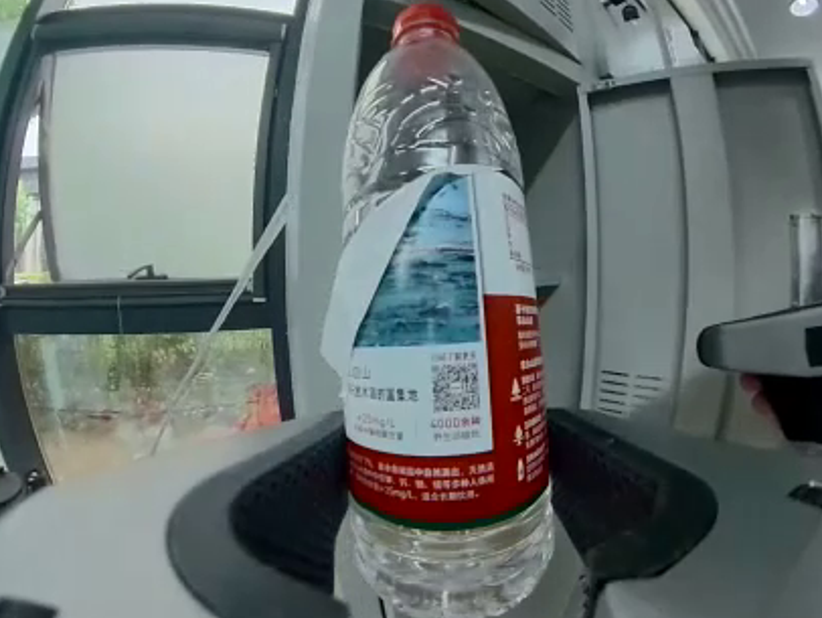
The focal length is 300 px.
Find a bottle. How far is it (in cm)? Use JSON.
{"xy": [446, 414], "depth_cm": 8.4}
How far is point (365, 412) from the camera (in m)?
0.09
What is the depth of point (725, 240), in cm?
22.1
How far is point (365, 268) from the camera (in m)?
0.10
